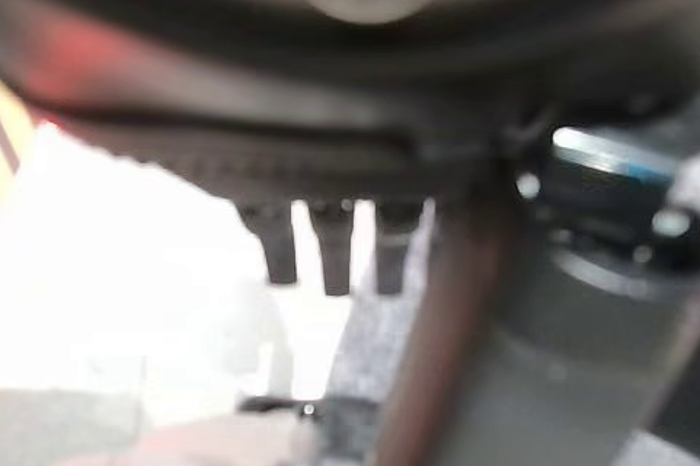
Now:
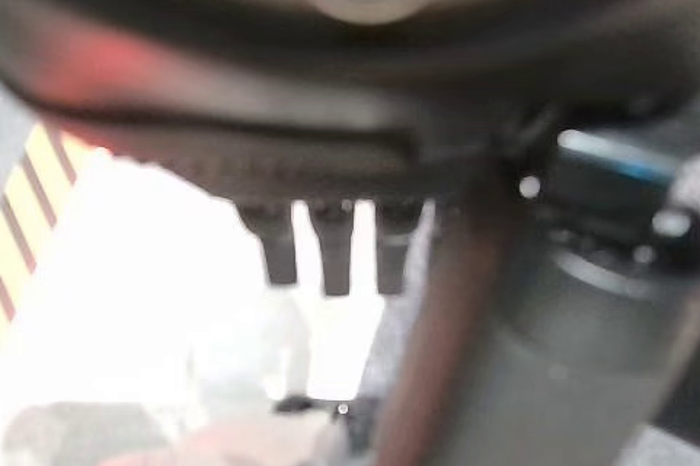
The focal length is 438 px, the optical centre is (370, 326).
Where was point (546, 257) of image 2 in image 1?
on the gripper
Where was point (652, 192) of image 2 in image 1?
on the gripper
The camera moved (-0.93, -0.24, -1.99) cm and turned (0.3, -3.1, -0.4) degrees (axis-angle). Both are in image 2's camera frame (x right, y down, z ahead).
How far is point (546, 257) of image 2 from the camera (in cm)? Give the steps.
In image 1: it moves with the camera, so can't triangulate
Estimated depth ≈ 5.5 cm
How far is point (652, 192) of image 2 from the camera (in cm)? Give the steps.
In image 1: it moves with the camera, so can't triangulate
Estimated depth ≈ 5.2 cm
